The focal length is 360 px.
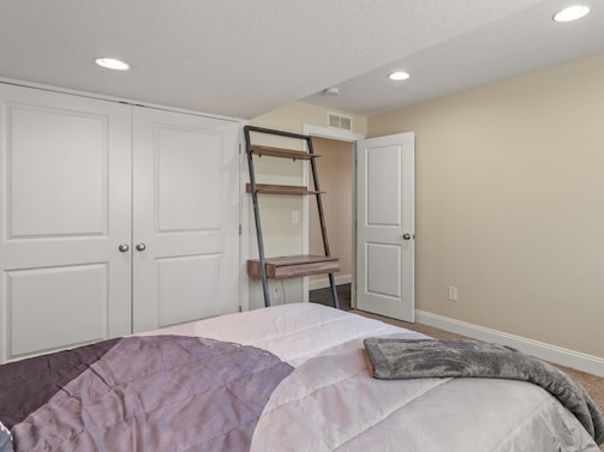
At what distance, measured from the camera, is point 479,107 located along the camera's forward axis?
3.08 m

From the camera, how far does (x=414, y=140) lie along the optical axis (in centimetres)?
361

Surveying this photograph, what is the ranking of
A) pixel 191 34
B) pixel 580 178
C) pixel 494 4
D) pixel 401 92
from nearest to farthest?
pixel 494 4 → pixel 191 34 → pixel 580 178 → pixel 401 92

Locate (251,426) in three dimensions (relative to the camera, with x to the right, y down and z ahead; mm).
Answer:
(-127, 518, 959)

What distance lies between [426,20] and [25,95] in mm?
2488

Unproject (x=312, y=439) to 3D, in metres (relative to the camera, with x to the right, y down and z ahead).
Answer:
(0.03, 0.52, 0.89)

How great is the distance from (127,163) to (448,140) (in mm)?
2775

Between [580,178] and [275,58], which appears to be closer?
[275,58]

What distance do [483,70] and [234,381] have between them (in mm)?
2804

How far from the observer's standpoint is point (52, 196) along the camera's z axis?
8.31 ft

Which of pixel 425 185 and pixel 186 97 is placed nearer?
pixel 186 97

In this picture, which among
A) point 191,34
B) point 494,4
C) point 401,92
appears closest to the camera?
point 494,4

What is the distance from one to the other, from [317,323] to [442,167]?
2.34 m

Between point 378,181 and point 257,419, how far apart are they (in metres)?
3.18

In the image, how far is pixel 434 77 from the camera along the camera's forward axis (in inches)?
113

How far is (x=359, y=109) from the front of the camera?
385 centimetres

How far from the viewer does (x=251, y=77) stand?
2.25m

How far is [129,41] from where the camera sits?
72.2 inches

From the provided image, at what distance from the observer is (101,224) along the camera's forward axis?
2710mm

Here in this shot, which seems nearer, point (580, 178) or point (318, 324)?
point (318, 324)

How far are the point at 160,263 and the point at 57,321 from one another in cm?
74

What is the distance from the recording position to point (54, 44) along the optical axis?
6.24 ft

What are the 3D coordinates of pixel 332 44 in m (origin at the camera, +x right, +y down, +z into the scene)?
(0.16, -0.92, 1.80)
